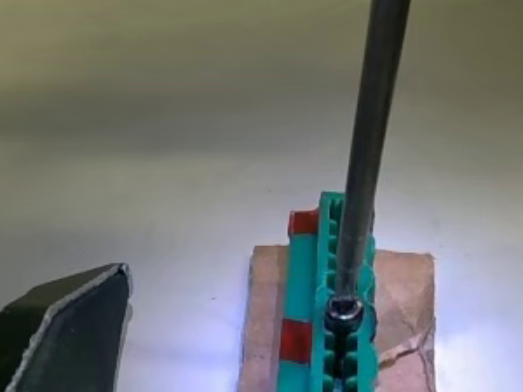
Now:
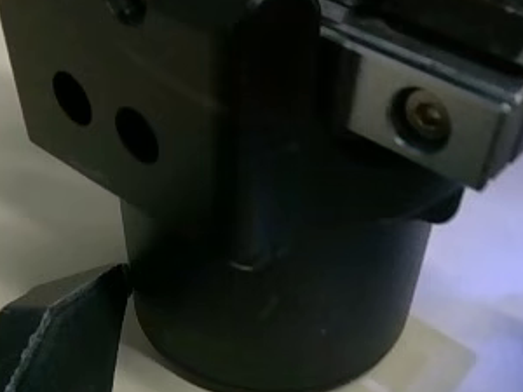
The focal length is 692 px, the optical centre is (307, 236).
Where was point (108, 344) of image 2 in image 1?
on the gripper
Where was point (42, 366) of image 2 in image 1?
on the gripper
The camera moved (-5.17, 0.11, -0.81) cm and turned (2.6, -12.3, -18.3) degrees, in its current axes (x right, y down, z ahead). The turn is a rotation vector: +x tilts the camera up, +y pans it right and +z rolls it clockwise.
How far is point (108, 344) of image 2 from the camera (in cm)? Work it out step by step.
Same point in image 1: it moves with the camera, so can't triangulate
Depth by eye ≈ 9.4 cm
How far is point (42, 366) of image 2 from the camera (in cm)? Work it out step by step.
Same point in image 1: it moves with the camera, so can't triangulate
Depth by eye ≈ 7.1 cm
